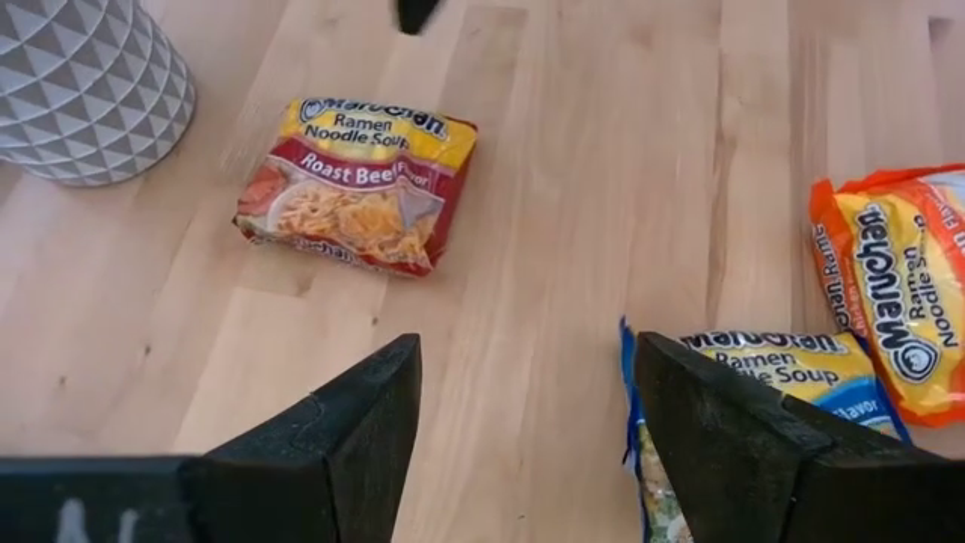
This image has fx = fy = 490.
Prompt: If the dark red Roast Beef packet at (358,184) were moved to the other side of the blue-and-yellow packet at (827,370), which way would it travel in the picture, right or left?
Response: Right.

Prompt: If you swept your eyes down from the top edge of the picture, which of the dark red Roast Beef packet at (358,184) or the blue-and-yellow packet at (827,370) would you come to first?
Response: The dark red Roast Beef packet.

Prompt: Which of the blue-and-yellow packet at (827,370) or the dark red Roast Beef packet at (358,184) survives longer if the picture is cropped upward from its bottom?
Response: The dark red Roast Beef packet.

Prompt: Say the blue-and-yellow packet at (827,370) is blown leftward. Does it drift toward the edge or the middle of the image?
Response: The middle.

Prompt: If a right-to-left scan line sweeps across the photo, does it pass the gripper after or before the dark red Roast Beef packet at (358,184)?
Response: Before.

